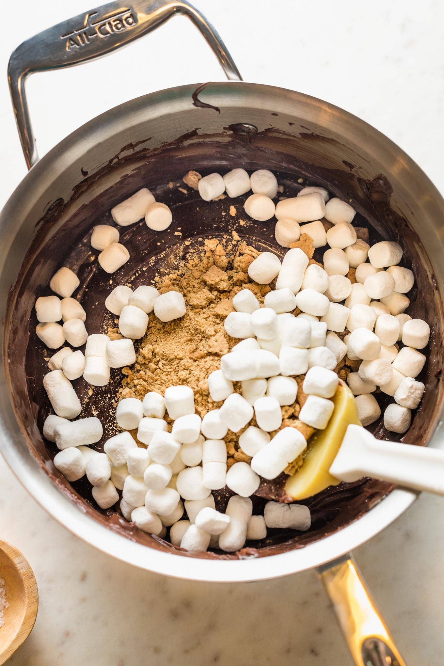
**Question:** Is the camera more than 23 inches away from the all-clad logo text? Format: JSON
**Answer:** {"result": false}

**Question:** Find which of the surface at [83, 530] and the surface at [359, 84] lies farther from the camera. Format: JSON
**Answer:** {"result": "surface at [359, 84]"}

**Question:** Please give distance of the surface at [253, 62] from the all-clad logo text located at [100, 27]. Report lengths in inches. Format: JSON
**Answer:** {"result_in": 4.3}

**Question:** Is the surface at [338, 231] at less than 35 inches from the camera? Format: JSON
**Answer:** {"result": true}

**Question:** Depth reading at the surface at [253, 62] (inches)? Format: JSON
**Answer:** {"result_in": 15.0}

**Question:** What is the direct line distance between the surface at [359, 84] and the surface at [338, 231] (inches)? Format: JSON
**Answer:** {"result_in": 3.4}

